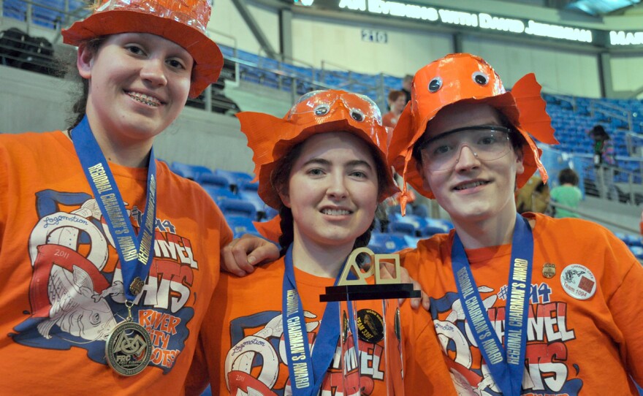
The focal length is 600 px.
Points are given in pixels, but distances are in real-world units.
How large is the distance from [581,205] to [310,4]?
706 centimetres

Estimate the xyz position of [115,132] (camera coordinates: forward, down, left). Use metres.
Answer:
(1.57, -0.17, 0.54)

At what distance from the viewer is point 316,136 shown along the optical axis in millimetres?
1746

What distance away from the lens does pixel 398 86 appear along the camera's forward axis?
1287 centimetres

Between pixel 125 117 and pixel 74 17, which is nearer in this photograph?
pixel 125 117

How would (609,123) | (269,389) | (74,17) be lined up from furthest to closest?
(609,123) > (74,17) > (269,389)

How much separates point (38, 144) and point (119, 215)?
0.26 metres

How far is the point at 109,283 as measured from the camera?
4.60ft

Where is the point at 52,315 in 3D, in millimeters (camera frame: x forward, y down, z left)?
(1307, 257, 588)

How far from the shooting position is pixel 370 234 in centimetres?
199

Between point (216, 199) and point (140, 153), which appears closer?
point (140, 153)

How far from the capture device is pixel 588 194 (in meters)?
10.6

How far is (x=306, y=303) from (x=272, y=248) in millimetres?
222

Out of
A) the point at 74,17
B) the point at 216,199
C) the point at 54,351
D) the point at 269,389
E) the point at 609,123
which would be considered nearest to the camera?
the point at 54,351

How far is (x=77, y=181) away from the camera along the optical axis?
145 cm

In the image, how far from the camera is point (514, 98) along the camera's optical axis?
1.76 metres

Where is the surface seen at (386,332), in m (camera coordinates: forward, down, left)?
(1.36, 0.31, -0.15)

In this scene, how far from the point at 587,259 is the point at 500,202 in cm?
27

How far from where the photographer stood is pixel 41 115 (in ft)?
15.6

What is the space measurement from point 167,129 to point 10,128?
4.28 feet

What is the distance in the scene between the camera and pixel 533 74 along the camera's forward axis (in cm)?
173

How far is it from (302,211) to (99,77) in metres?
0.64
